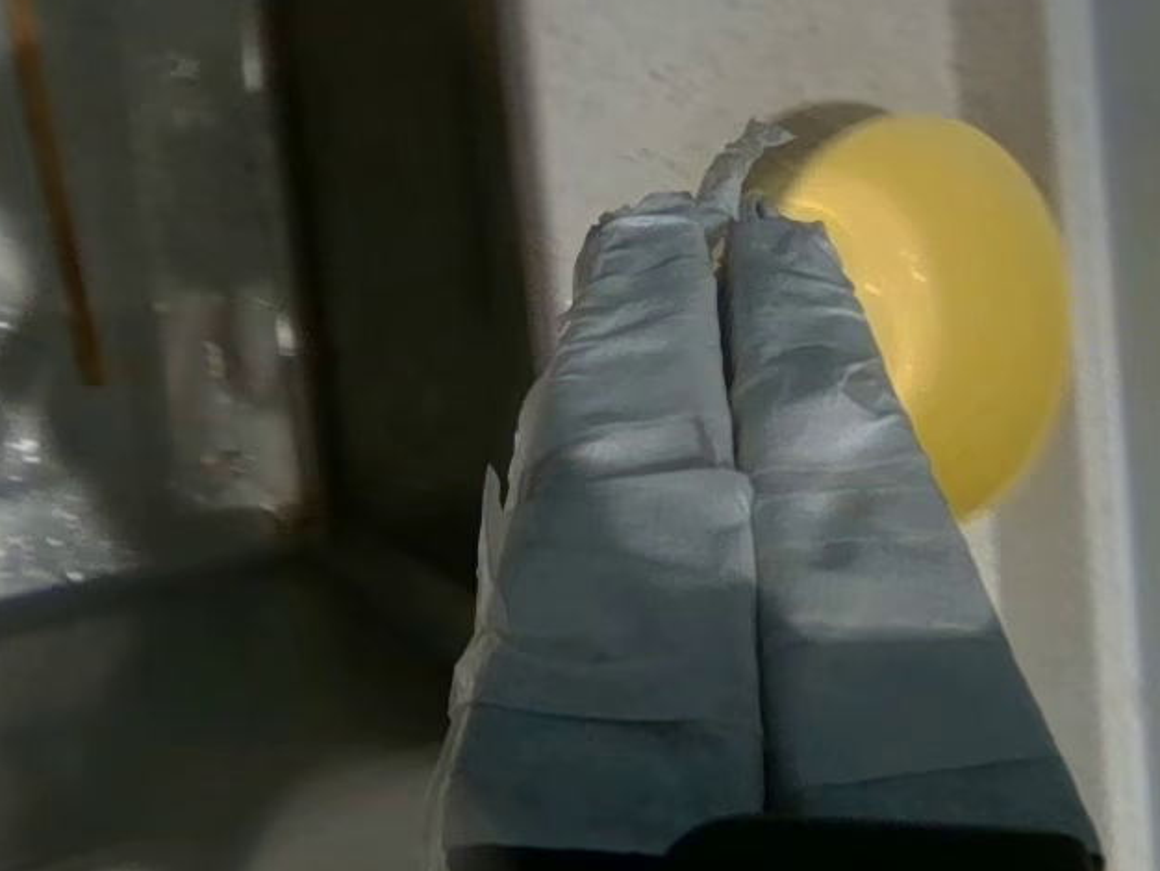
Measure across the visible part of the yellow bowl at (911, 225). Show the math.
Actual span ≈ 12.0 cm
Edge pixels: (830, 105), (1050, 430)
Span in pixels = √((1050 - 830)² + (430 - 105)²) = 392 px
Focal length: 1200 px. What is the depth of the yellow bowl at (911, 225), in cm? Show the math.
Distance = focal length · actual span / span in pixels = 1200 · 12.0 / 392 = 36.7 cm
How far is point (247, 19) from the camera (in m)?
0.482
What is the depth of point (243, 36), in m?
0.482
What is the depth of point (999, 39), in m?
0.382
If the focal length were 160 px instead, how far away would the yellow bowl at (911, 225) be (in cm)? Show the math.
Distance = focal length · actual span / span in pixels = 160 · 12.0 / 392 = 4.9 cm
